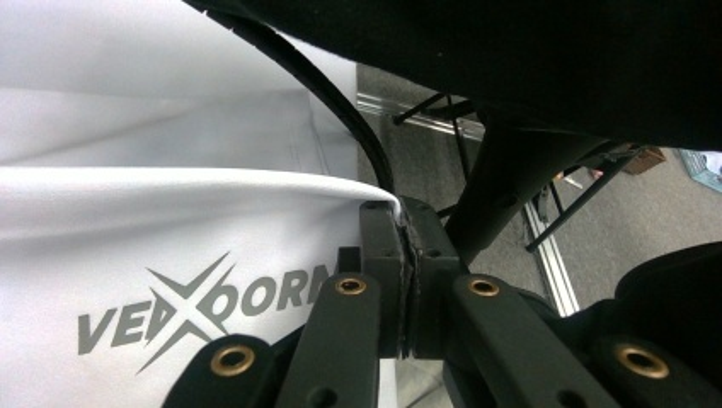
Operator: Please report the distance between the lens and the spot at pixel 244,99.
a. 0.482 m
b. 0.215 m
c. 0.143 m
d. 0.322 m
Robot: b
Operator: If I'm looking through this camera, how far away is the spot at pixel 464,306?
a. 0.121 m
b. 0.021 m
c. 0.067 m
d. 0.037 m
Robot: c
Operator: Distance from camera: which is greater, the spot at pixel 375,77 or the spot at pixel 235,308?
a. the spot at pixel 375,77
b. the spot at pixel 235,308
Robot: a
Operator: Is the spot at pixel 613,374 less than 0.02 m away from where the picture was taken?
a. Yes
b. No
Robot: b
Operator: Which is nearer to the camera, would you say: the spot at pixel 225,315 or the spot at pixel 504,181?
a. the spot at pixel 504,181
b. the spot at pixel 225,315
Robot: b
